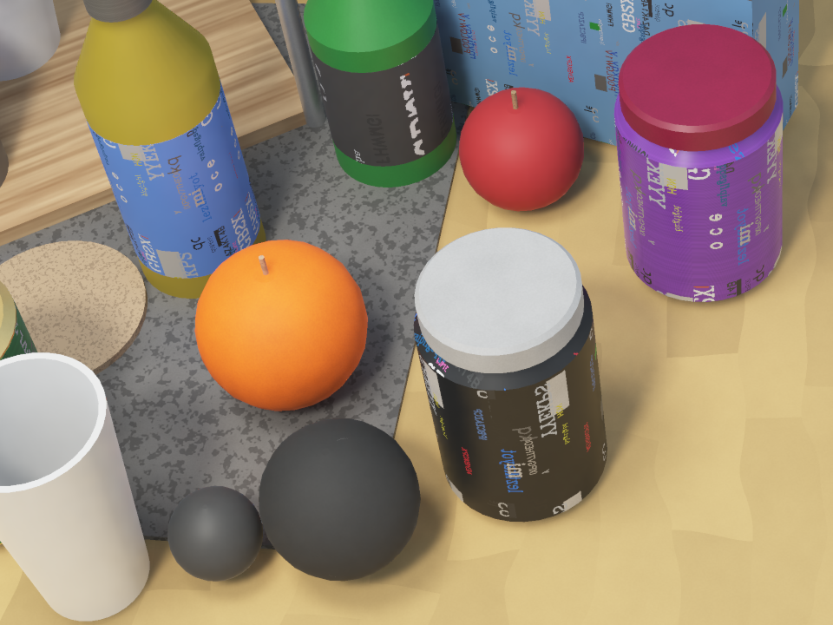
Input: Depth-wise, which is further back, the coaster at [78, 299] or the ball at [339, 499]? Reply in plain English.
Output: As for the coaster at [78, 299] and the ball at [339, 499], the farther away is the coaster.
Input: what depth is point [702, 38] at
Give it in cm. Reply in plain English.
Output: The picture puts point [702, 38] at a depth of 83.2 cm.
Input: Point [783, 82] and the cup at [75, 504]: which one is nearer to the camera? Reply in plain English.
Output: Between point [783, 82] and the cup at [75, 504], the one that comes first in depth is the cup at [75, 504].
